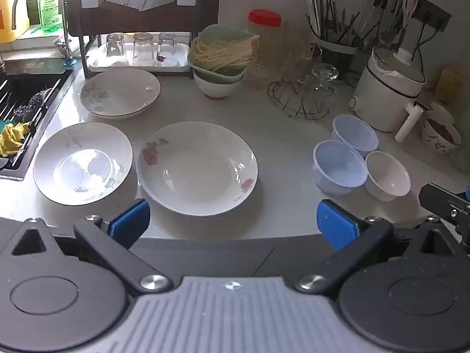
Prompt: From which side should air be blown at the yellow cloth seen at (7, 143) to move it away from the photo's middle, right or left?
Response: Right.

Prompt: Swinging the camera left or right would put the white electric pot seen at (389, 86) farther from the centre of view. Which is it?
Response: Left.

Prompt: After a horizontal flip (left swapped with right), which half of the image would the white electric pot seen at (389, 86) be in, right or left?
Response: Left.

